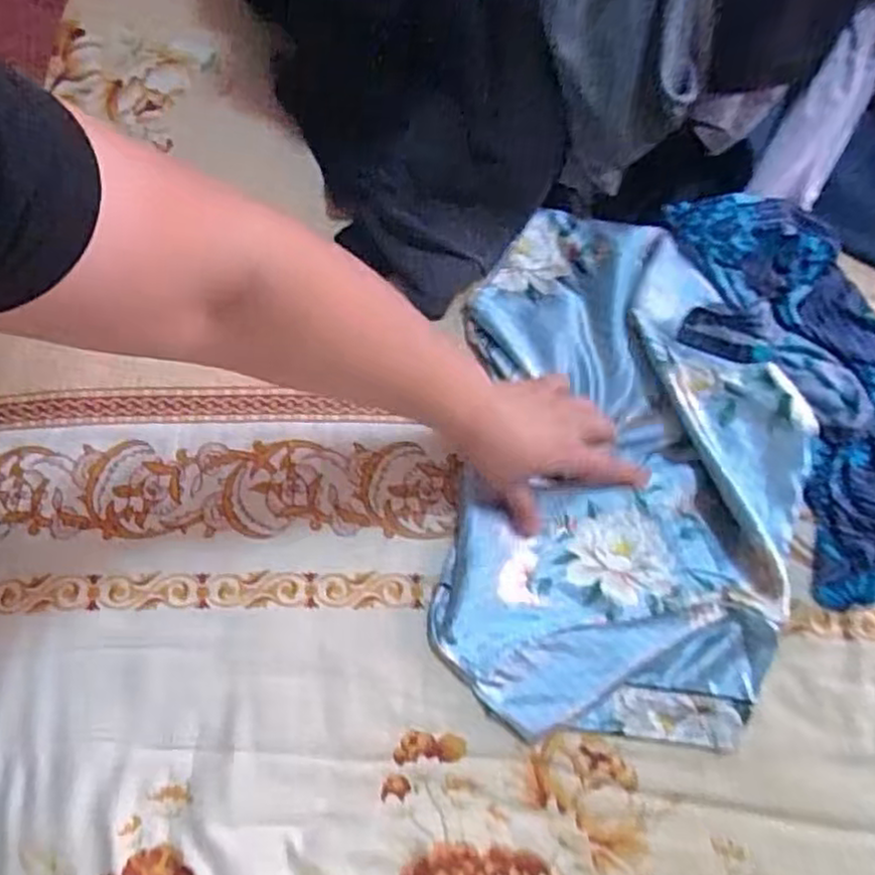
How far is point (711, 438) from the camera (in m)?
0.51
